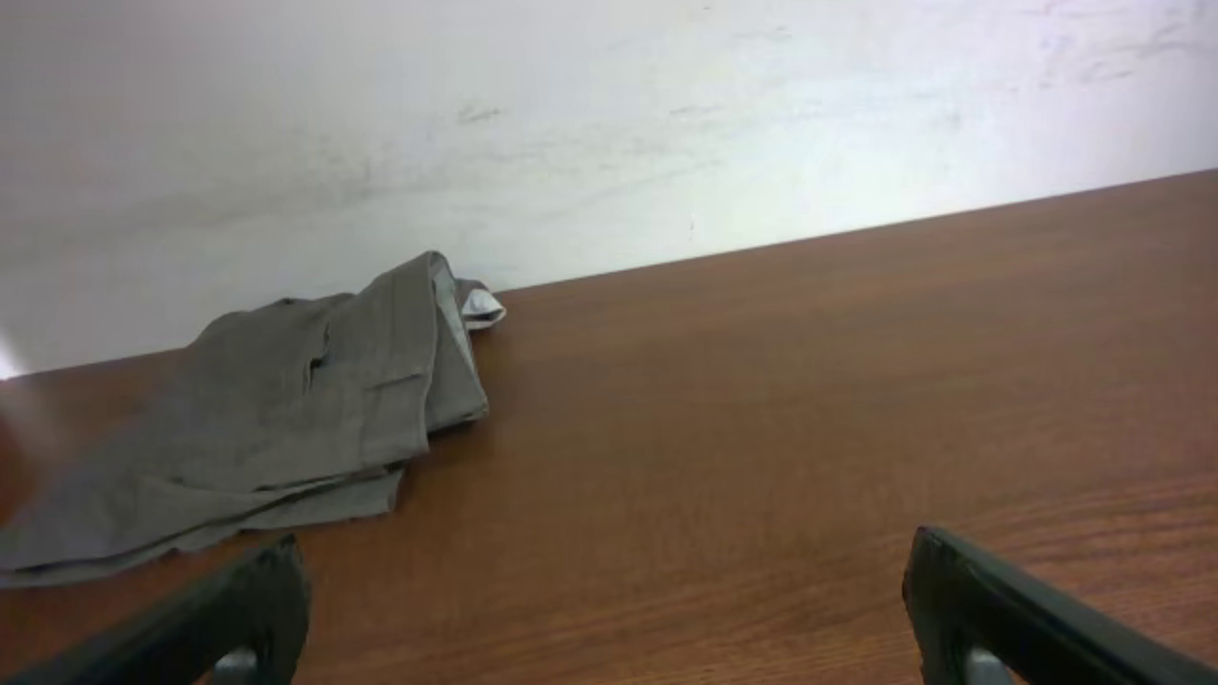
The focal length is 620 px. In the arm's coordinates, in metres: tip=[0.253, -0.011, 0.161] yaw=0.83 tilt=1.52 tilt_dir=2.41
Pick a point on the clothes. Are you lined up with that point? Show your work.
Clothes: pixel (267, 419)
Spot straight below the gripper: below the picture
Gap right in the picture: about -0.252 m
Gap up in the picture: about 0.267 m
Picture right, in the arm's axes = (cos(yaw), sin(yaw)) = (cos(0.83), sin(0.83)) = (0.675, 0.738)
Picture up, in the arm's axes = (-sin(yaw), cos(yaw)) = (-0.738, 0.675)
Move = gap right * picture right + gap up * picture up = -0.252 * (0.675, 0.738) + 0.267 * (-0.738, 0.675) = (-0.367, -0.006) m
Goal = tip + move = (0.253, -0.011) + (-0.367, -0.006) = (-0.114, -0.017) m
Length of the move = sqrt((-0.367)^2 + (-0.006)^2) = 0.367 m
Lined up (within 0.02 m)? 0.367 >= 0.02, so no
